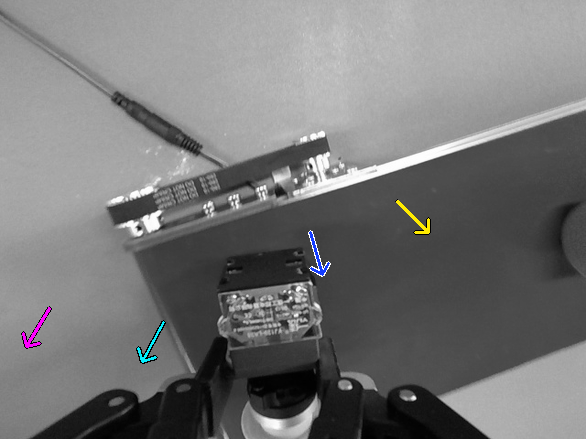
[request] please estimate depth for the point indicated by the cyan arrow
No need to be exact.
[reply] Approximately 262 millimetres.
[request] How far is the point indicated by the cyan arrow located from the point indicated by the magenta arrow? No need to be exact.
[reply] Approximately 77 millimetres.
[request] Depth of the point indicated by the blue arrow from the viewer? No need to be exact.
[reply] Approximately 192 millimetres.
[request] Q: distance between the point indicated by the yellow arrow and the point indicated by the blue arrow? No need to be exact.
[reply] Approximately 63 millimetres.
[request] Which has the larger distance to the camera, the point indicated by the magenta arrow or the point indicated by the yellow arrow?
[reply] The point indicated by the magenta arrow.
